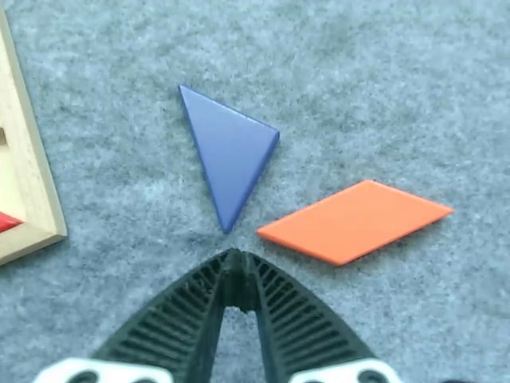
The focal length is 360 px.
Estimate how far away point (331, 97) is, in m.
0.155
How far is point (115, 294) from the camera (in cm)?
14.0
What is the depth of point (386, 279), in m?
0.139
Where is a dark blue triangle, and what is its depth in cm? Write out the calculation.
Position in the image: (229, 152)
Endpoints: (200, 160), (279, 135)
Size in the image = √((279 − 200)² + (160 − 135)²) = 83 px
Physical size ≈ 3.3 cm
Depth = focal length × physical size ÷ size in the image = 360 × 3.3 ÷ 83 = 14.3 cm
